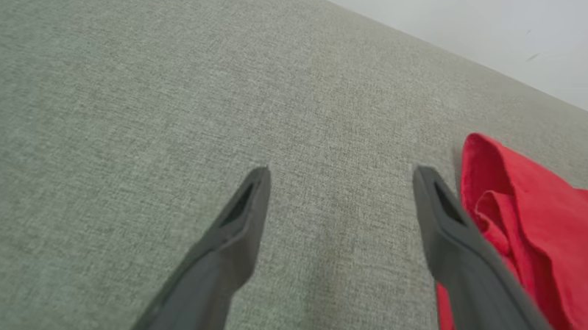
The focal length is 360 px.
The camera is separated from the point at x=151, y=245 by fourteen centimetres.
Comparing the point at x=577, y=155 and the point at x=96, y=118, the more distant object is the point at x=577, y=155.
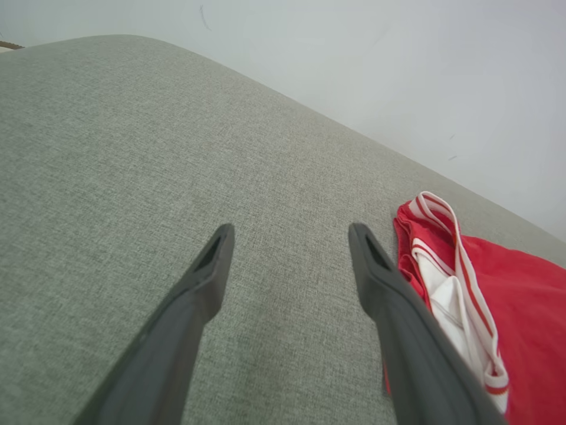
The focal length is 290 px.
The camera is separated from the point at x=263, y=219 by nineteen centimetres.
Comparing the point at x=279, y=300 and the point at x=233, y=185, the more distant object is the point at x=233, y=185.
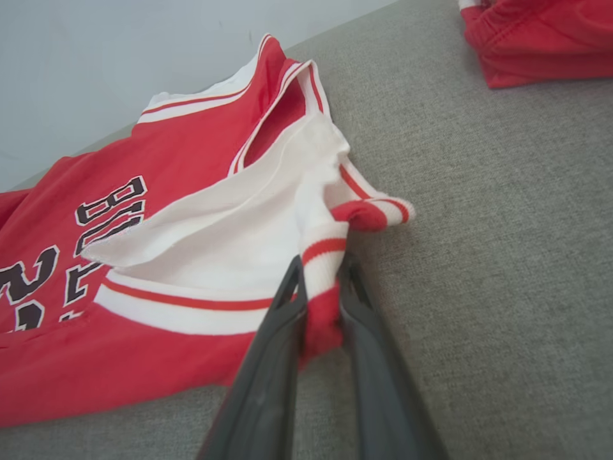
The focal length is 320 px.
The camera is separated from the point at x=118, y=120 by fifty-three centimetres.
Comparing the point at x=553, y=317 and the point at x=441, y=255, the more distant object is the point at x=441, y=255.
